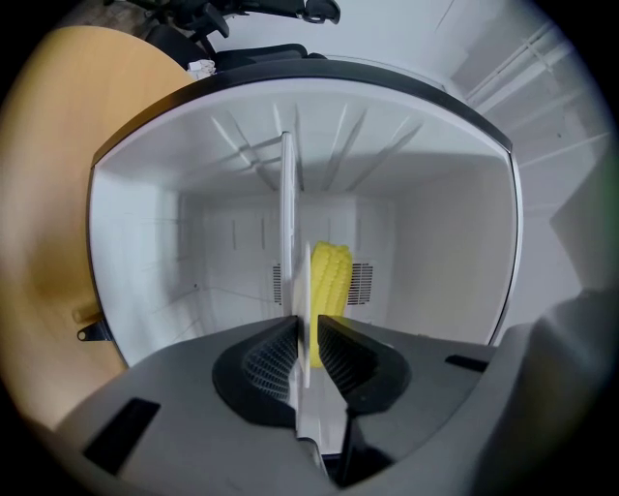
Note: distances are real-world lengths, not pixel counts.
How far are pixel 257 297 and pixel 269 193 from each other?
0.198 meters

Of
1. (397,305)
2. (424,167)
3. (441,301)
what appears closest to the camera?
(424,167)

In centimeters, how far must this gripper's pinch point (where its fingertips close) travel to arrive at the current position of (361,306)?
20.3

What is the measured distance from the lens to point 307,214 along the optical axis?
10.01 inches

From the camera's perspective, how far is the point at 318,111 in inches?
2.73

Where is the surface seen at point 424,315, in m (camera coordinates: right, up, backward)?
(0.167, -0.100, -0.169)

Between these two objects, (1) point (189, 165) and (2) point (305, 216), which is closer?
(1) point (189, 165)

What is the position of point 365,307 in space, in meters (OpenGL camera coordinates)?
(0.114, -0.124, -0.274)

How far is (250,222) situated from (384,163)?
0.735 ft

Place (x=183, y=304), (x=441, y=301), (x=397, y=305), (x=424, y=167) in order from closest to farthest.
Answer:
(x=424, y=167), (x=441, y=301), (x=183, y=304), (x=397, y=305)

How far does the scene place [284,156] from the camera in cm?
10.7

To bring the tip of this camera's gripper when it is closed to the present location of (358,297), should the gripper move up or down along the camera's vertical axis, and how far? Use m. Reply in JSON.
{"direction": "down", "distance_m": 0.048}

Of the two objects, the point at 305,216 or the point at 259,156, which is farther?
the point at 305,216

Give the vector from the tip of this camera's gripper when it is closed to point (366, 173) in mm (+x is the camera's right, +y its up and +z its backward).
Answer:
(58, 138, -43)

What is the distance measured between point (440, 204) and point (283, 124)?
191 millimetres

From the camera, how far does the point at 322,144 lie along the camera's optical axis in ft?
0.339

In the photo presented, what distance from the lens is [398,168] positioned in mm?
126

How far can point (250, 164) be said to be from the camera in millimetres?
133

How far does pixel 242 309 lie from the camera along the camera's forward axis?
0.271 metres

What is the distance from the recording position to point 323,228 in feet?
0.841

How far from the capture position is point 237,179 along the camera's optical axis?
0.172 meters

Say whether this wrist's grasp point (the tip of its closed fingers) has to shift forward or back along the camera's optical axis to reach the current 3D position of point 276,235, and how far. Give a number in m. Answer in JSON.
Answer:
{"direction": "forward", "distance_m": 0.145}

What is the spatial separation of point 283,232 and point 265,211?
16.3 centimetres

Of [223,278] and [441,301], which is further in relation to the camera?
[223,278]

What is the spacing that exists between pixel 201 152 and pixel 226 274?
0.734 ft

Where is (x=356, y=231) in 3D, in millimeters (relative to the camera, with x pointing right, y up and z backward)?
(85, 28, -256)

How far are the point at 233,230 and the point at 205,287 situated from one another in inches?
5.27
